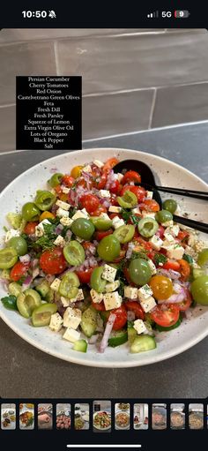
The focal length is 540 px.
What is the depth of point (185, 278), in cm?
52.5
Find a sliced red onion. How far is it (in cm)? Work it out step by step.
Pixel: (107, 333)
Opposite edges: (101, 352), (113, 313)
Size in pixels = sqrt((113 - 101)**2 + (352 - 313)**2) = 41 px
Real size ~ 3.6 cm
Distance from the camera = focal length * real size / size in pixels = 540 * 3.6 / 41 = 47.4 cm
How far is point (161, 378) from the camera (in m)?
0.51
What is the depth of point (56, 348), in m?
0.47
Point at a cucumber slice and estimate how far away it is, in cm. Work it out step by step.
Pixel: (89, 321)
Opposite edges: (88, 337), (90, 307)
Size in pixels = sqrt((90 - 88)**2 + (337 - 307)**2) = 30 px
Real size ~ 2.7 cm
Distance from the camera = focal length * real size / size in pixels = 540 * 2.7 / 30 = 48.6 cm
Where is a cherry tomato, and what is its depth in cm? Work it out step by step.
Pixel: (166, 315)
Opposite edges: (151, 317), (179, 312)
Size in pixels = sqrt((179 - 151)**2 + (317 - 312)**2) = 28 px
Real size ~ 2.6 cm
Distance from the camera = focal length * real size / size in pixels = 540 * 2.6 / 28 = 50.1 cm
